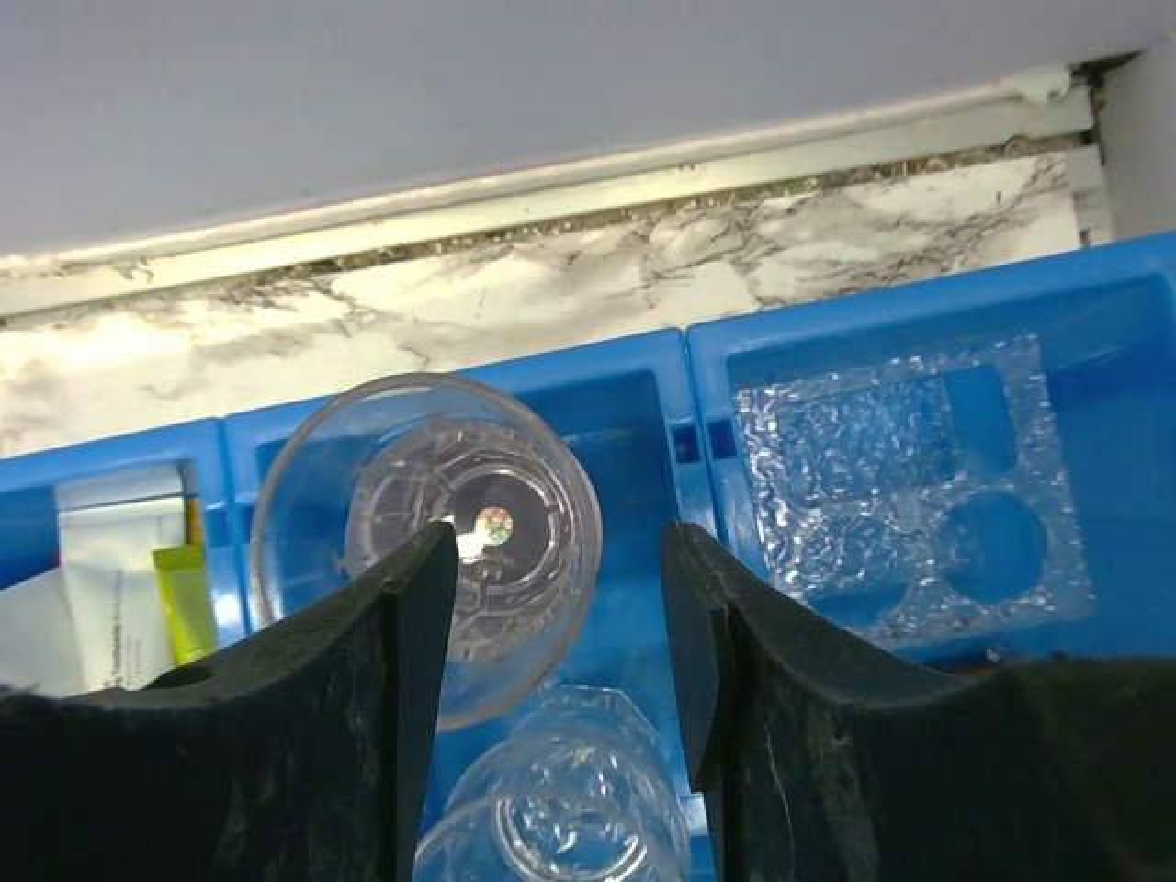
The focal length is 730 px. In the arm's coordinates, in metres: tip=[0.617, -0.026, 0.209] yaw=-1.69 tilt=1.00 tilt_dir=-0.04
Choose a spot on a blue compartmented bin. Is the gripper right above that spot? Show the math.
Blue compartmented bin: pixel (932, 375)
Going straight down, the gripper lands at: (615, 529)
Error right in the picture ≈ 0.113 m
Error up in the picture ≈ 0.051 m
Picture right, in the arm's axes = (cos(yaw), sin(yaw)) = (cos(-1.69), sin(-1.69)) = (-0.119, -0.993)
Picture up, in the arm's axes = (-sin(yaw), cos(yaw)) = (0.993, -0.119)
Move = error right · picture right + error up · picture up = 0.113 · (-0.119, -0.993) + 0.051 · (0.993, -0.119) = (0.037, -0.118) m
New position = tip + move = (0.617, -0.026) + (0.037, -0.118) = (0.654, -0.144) m
Distance to move = √(0.037² + (-0.118)²) = 0.124 m
Lined up (within 0.02 m)? 0.124 ≥ 0.02, so no
